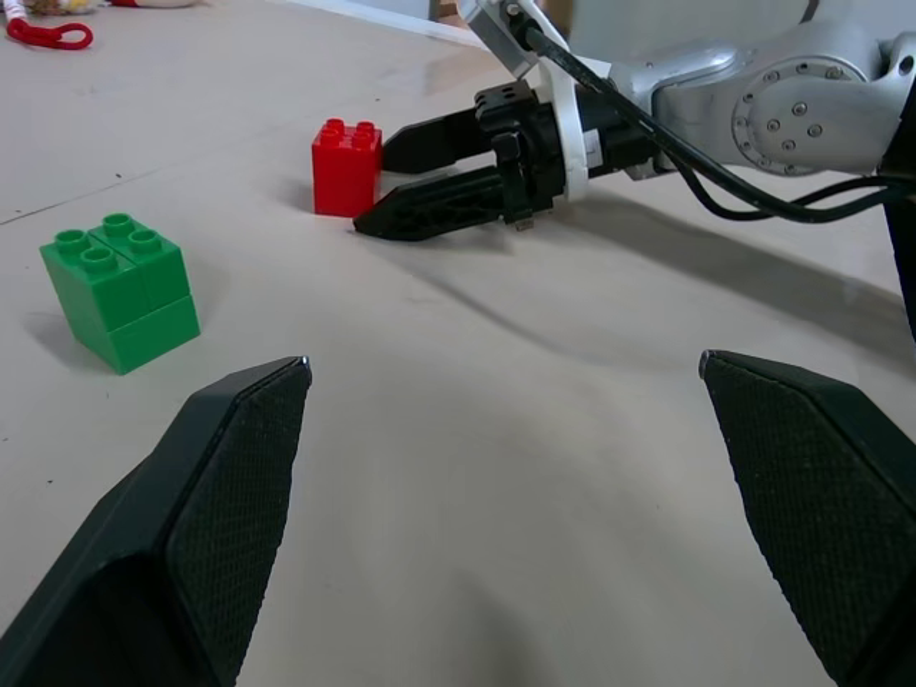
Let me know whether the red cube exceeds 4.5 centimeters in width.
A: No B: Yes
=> A
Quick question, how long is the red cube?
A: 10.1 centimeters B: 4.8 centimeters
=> B
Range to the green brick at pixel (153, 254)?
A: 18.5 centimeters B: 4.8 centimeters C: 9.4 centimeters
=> A
